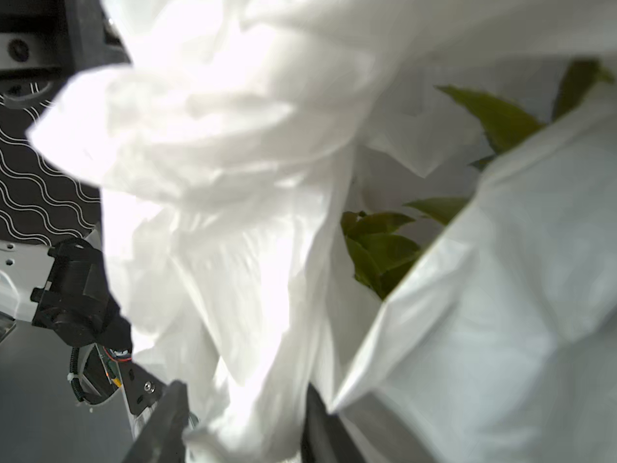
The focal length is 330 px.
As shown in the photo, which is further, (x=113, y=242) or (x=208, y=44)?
(x=113, y=242)

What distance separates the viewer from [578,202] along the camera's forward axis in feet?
0.23

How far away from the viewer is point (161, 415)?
7.4 cm

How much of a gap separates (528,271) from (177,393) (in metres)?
0.08

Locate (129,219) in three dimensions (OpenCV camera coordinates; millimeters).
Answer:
(-42, -3, 70)

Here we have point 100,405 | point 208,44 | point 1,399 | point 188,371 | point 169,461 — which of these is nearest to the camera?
point 208,44

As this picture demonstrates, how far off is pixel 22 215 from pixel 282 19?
0.65 meters

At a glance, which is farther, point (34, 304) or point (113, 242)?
point (34, 304)

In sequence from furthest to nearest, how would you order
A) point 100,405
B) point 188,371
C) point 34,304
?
1. point 100,405
2. point 34,304
3. point 188,371

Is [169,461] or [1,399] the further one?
[1,399]

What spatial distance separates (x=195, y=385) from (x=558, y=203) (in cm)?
9.4

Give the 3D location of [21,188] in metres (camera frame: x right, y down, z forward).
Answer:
(-0.478, -0.066, 0.464)

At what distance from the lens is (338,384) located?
0.08m

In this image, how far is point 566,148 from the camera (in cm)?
7.0

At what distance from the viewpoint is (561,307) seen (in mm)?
74

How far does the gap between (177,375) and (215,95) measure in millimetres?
79

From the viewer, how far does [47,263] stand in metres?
0.30

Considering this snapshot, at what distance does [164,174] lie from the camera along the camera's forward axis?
0.171 feet

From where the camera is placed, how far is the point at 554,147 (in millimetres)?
70

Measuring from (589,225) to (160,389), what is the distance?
40.1 centimetres

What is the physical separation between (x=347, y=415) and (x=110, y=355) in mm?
395

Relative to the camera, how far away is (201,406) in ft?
0.29

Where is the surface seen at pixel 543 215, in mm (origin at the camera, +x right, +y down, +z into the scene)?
(43, -3, 71)
